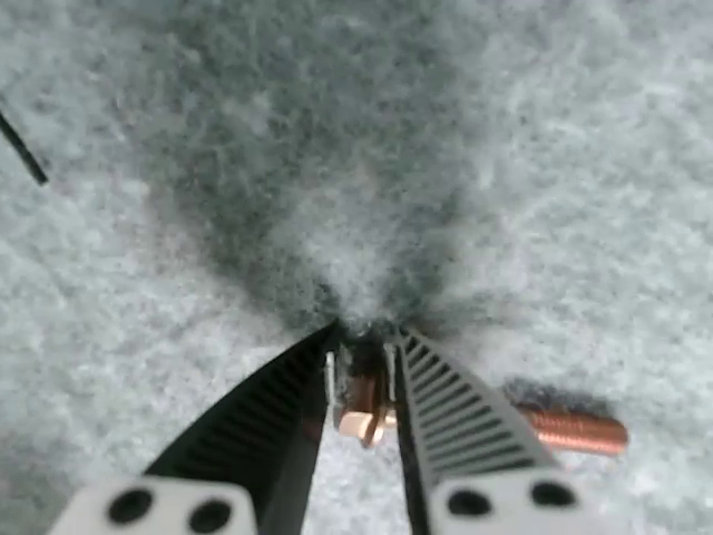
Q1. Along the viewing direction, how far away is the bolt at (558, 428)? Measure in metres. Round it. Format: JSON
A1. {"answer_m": 0.12}

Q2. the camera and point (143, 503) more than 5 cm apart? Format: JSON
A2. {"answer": true}

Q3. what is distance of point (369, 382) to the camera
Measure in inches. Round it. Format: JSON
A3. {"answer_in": 5}

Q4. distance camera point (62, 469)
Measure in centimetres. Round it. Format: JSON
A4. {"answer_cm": 13}

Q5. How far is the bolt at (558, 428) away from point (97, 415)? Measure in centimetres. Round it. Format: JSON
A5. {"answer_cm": 11}

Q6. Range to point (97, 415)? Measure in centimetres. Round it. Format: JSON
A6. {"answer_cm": 12}

